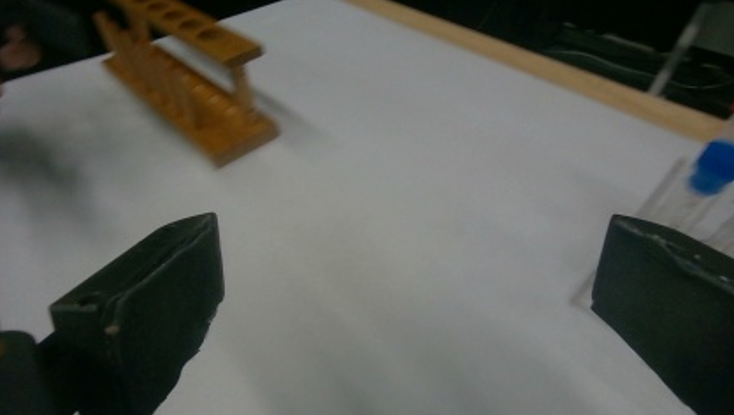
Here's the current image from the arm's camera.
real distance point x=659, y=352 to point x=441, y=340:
159 millimeters
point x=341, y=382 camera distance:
204 millimeters
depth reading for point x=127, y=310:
56 millimeters
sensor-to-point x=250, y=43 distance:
294 millimeters
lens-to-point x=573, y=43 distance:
1840 millimeters
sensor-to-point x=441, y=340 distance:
220 millimeters
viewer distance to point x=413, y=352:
215 millimeters
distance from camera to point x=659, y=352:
70 millimeters
